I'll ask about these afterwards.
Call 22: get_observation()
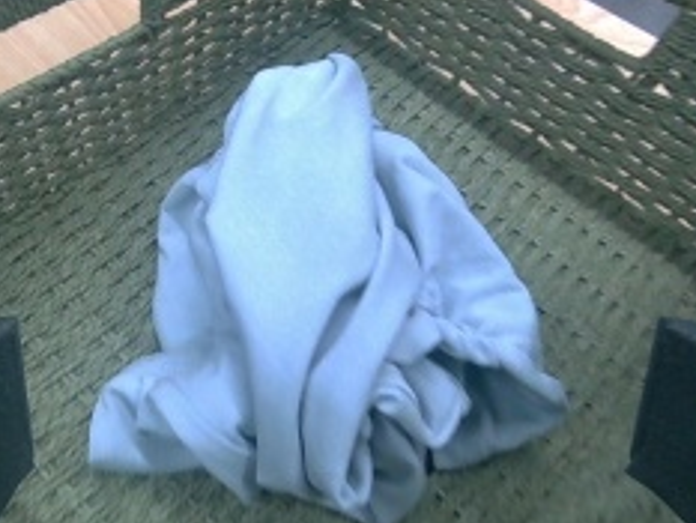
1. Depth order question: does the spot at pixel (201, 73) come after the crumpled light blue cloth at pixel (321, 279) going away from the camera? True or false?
True.
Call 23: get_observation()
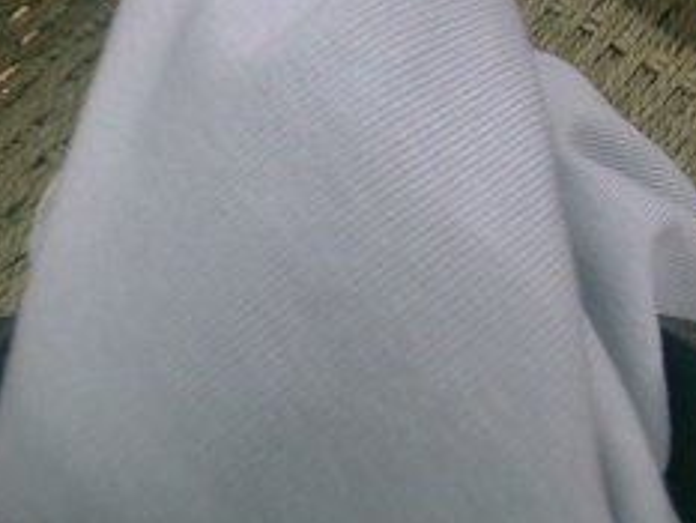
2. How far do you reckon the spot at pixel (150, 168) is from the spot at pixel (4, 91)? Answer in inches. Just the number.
5.6
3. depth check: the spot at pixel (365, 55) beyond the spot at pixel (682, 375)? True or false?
False.
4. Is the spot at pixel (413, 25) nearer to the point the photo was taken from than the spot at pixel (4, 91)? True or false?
True.
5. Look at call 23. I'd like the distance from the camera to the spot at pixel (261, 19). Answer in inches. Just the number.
2.2
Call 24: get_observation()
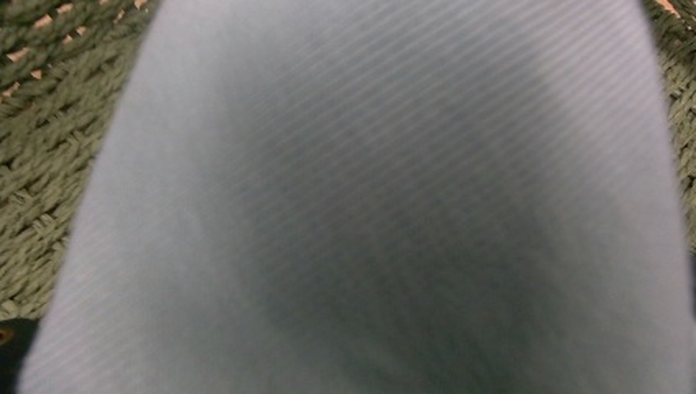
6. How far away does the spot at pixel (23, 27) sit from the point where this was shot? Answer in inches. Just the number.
4.5
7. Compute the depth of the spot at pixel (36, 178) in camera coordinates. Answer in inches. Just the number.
4.8
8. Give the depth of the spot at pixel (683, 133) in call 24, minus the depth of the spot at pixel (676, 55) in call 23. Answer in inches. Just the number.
-2.4
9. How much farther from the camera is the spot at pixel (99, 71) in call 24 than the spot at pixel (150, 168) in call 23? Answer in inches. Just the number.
2.9
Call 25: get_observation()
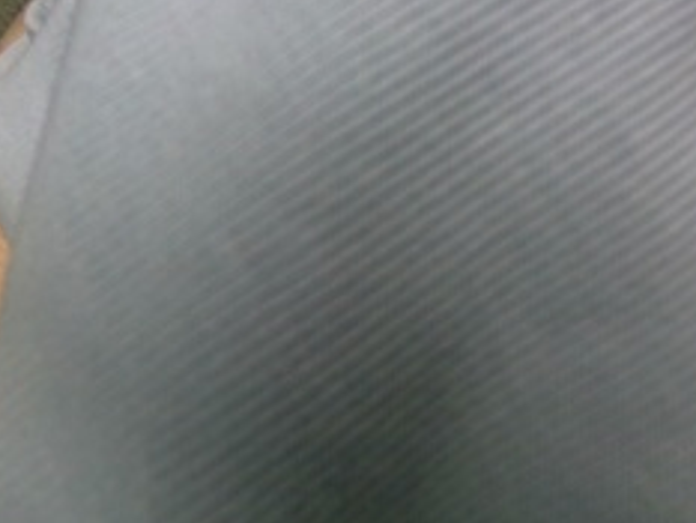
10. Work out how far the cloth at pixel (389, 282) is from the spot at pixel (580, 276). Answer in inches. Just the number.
0.6
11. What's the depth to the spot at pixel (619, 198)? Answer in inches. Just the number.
2.1
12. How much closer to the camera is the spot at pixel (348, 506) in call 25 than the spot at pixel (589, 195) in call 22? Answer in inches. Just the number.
11.7
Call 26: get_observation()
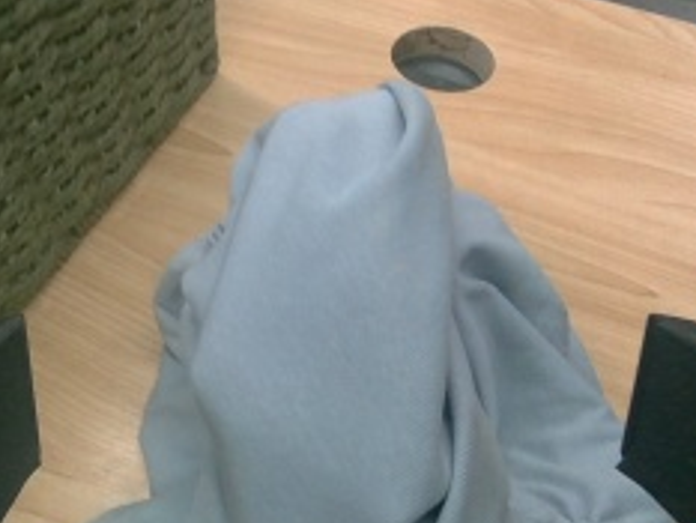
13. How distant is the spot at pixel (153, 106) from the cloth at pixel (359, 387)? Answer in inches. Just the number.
7.2
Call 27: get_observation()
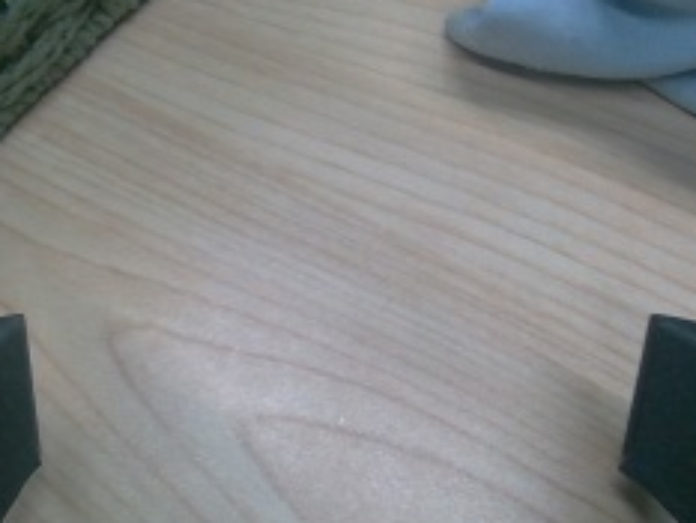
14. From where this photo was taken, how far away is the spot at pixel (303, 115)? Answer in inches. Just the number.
5.3
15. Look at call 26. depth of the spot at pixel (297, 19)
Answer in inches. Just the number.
13.2
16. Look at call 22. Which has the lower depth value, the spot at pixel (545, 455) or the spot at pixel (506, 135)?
spot at pixel (545, 455)
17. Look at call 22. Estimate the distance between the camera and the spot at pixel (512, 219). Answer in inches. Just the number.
13.1
